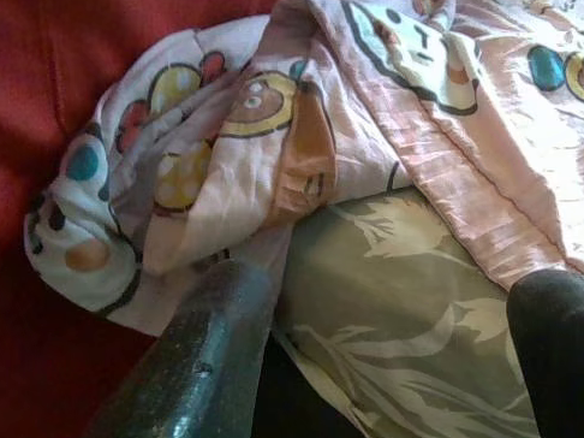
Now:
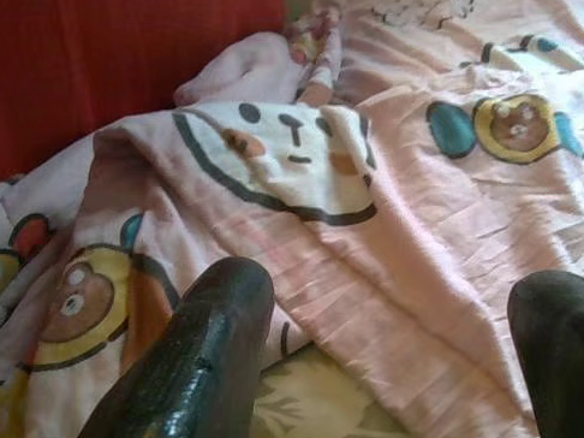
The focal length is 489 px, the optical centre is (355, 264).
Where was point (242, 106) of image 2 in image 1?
[388, 10]
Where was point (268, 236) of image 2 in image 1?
[393, 102]
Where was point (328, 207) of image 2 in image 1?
[440, 97]
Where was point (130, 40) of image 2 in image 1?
out of view
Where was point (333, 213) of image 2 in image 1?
[442, 102]
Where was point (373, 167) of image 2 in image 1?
[480, 76]
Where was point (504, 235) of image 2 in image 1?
[572, 151]
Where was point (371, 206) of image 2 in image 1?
[473, 106]
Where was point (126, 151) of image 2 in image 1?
[297, 20]
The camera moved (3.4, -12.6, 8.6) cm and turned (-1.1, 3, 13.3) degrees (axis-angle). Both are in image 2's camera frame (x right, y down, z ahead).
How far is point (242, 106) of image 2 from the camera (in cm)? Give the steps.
Same point in image 1: (388, 10)
Lens distortion: small
With the camera's turn undone = (388, 10) rotated by (1.1, -3, -13.3) degrees = (302, 0)
Parallax in y = 0 − 106 = -106 px
Pixels from centre = 0 − 264 = -264 px
Depth = (focal length × move down − pixels from centre × move ahead) ÷ parallax = (489 × (-12.6) − (-264) × 8.6) ÷ (-106) = (-6161.4 − (-2270.4)) ÷ (-106) = -3891 ÷ (-106) = 36.7 cm
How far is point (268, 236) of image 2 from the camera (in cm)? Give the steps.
Same point in image 1: (393, 102)
Lens distortion: small
With the camera's turn undone = (393, 102) rotated by (1.1, -3, -13.3) degrees = (328, 90)
Parallax in y = 90 − 236 = -146 px
Pixels from centre = 90 − 264 = -174 px
Depth = (focal length × move down − pixels from centre × move ahead) ÷ parallax = (489 × (-12.6) − (-174) × 8.6) ÷ (-146) = (-6161.4 − (-1496.4)) ÷ (-146) = -4665 ÷ (-146) = 32.0 cm
